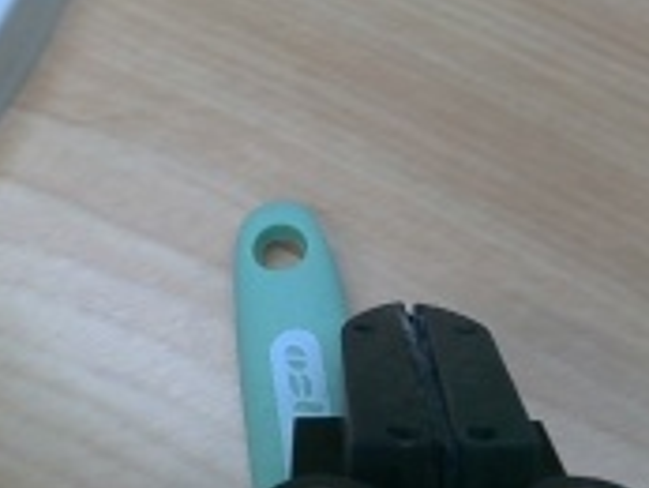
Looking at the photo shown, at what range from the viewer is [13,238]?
13.4cm

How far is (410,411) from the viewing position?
0.079 metres

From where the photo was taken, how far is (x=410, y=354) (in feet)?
0.296

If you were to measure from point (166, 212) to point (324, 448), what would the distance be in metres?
0.063

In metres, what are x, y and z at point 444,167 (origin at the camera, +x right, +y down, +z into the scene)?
(0.020, -0.012, 0.135)

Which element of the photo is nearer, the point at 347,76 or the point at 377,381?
the point at 377,381

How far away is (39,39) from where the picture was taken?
0.488 ft

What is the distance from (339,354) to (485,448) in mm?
26

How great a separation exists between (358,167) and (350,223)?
1.0cm

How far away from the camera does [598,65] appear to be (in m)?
0.142

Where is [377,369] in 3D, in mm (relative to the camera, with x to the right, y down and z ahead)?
(6, 14, 87)

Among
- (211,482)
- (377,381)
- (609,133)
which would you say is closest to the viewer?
(377,381)

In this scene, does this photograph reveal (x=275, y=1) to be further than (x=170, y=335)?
Yes

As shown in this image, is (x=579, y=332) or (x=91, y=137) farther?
(x=91, y=137)

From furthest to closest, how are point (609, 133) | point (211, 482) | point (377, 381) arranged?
point (609, 133) → point (211, 482) → point (377, 381)

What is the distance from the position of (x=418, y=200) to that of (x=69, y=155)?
59mm

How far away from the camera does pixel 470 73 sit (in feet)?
0.468

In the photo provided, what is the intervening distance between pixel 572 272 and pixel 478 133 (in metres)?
0.029

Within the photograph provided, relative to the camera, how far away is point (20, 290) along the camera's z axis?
0.130m

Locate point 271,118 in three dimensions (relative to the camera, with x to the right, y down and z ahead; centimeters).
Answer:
(-0.9, -2.1, 14.1)

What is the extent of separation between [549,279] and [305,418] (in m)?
0.055

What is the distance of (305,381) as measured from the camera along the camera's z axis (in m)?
0.094

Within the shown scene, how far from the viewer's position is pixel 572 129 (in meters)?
0.137
